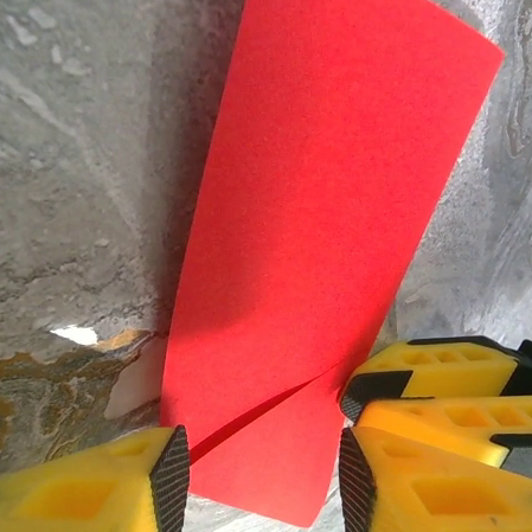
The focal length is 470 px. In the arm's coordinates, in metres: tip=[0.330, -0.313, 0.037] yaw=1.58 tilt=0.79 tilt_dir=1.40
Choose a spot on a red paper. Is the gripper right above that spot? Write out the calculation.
Red paper: pixel (311, 229)
Spot straight below the gripper: (200, 397)
Error right in the picture ≈ 0.032 m
Error up in the picture ≈ 0.032 m
Picture right, in the arm's axes = (cos(yaw), sin(yaw)) = (cos(1.58), sin(1.58)) = (-0.009, 1.000)
Picture up, in the arm's axes = (-sin(yaw), cos(yaw)) = (-1.000, -0.009)
Move = error right * picture right + error up * picture up = 0.032 * (-0.009, 1.000) + 0.032 * (-1.000, -0.009) = (-0.032, 0.032) m
Goal = tip + move = (0.330, -0.313) + (-0.032, 0.032) = (0.298, -0.281) m
Distance to move = sqrt((-0.032)^2 + 0.032^2) = 0.045 m
Lined up (within 0.02 m)? 0.045 >= 0.02, so no
